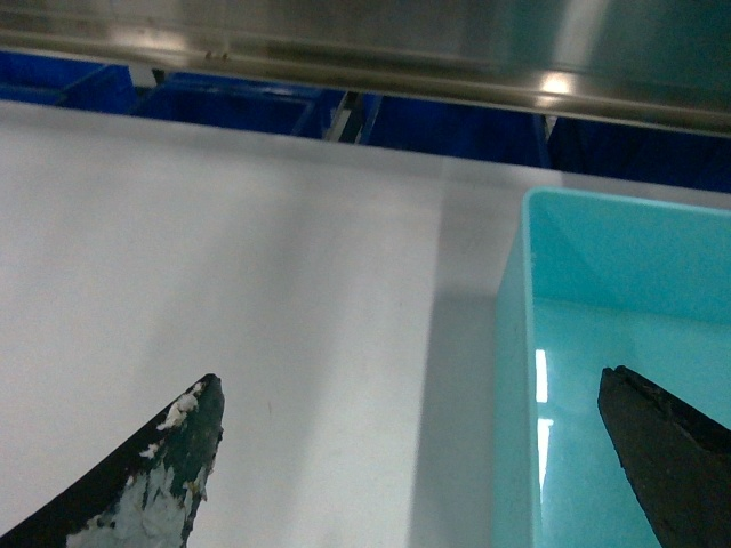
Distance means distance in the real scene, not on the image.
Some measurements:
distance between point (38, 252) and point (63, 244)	0.018 m.
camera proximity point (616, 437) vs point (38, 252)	Point (616, 437).
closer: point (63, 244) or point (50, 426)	Point (50, 426).
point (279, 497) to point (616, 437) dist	0.213 m.
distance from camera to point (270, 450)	0.274 m.
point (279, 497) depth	0.259 m.
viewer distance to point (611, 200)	0.249 m.
